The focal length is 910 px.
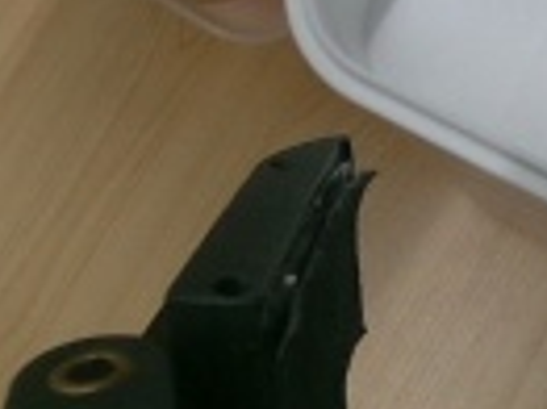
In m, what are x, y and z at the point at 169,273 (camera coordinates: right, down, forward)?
(-0.031, 0.021, 0.302)

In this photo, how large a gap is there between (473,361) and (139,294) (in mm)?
109

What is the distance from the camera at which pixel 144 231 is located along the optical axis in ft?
1.010

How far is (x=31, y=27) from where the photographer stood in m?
0.341

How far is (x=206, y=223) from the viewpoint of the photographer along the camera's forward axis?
11.83 inches

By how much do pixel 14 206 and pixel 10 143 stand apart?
0.87 inches

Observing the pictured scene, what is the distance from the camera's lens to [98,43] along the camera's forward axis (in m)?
0.329

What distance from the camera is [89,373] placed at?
0.238 feet

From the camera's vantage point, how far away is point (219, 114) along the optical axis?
30.6cm

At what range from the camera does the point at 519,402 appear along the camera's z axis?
253 millimetres

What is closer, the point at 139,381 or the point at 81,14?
the point at 139,381

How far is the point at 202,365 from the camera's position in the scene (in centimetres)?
7.5

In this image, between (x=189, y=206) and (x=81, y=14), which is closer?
(x=189, y=206)

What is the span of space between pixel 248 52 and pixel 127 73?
0.043 m

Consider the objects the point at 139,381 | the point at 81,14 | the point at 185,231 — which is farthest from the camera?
the point at 81,14

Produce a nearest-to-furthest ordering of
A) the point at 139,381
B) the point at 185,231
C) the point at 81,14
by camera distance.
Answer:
1. the point at 139,381
2. the point at 185,231
3. the point at 81,14

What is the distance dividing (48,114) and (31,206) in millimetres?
32

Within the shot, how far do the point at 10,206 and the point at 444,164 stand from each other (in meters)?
0.147

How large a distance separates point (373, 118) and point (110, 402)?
0.740 feet

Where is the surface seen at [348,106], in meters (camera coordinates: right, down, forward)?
(0.025, -0.031, 0.291)

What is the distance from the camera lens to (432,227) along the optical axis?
0.272 metres

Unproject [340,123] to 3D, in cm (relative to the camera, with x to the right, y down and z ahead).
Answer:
(2.2, -2.6, 29.1)
